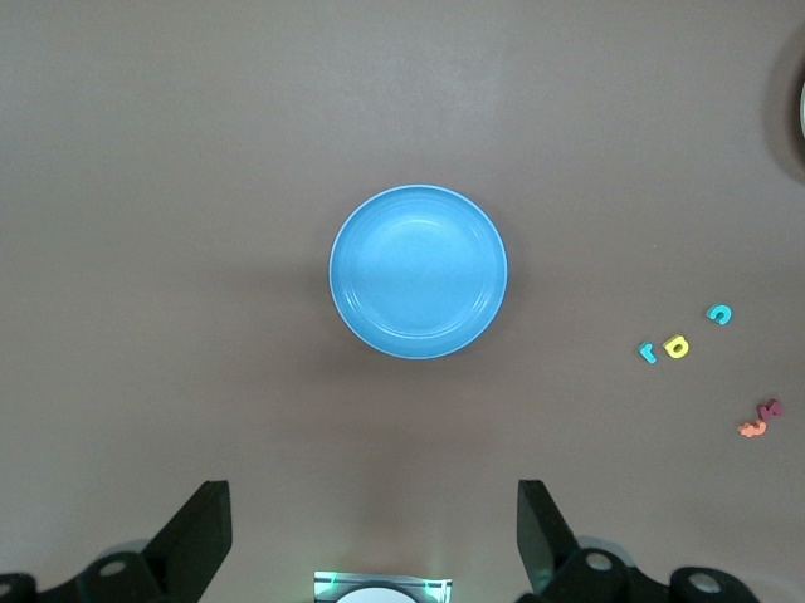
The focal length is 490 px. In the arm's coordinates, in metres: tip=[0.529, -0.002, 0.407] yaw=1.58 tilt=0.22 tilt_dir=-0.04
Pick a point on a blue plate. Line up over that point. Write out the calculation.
Blue plate: at (418, 258)
Going straight down, the gripper lands at: (400, 253)
Gap right in the picture ≈ 0.020 m
Gap up in the picture ≈ -0.005 m
Picture right, in the arm's axes = (cos(yaw), sin(yaw)) = (cos(1.58), sin(1.58)) = (-0.009, 1.000)
Picture up, in the arm's axes = (-sin(yaw), cos(yaw)) = (-1.000, -0.009)
Move = gap right × picture right + gap up × picture up = 0.020 × (-0.009, 1.000) + (-0.005) × (-1.000, -0.009) = (0.005, 0.020) m
New position = tip + move = (0.529, -0.002) + (0.005, 0.020) = (0.534, 0.018) m
Length of the move = √(0.005² + 0.020²) = 0.021 m
Already lined up (within 0.02 m)? 0.021 ≥ 0.02, so no
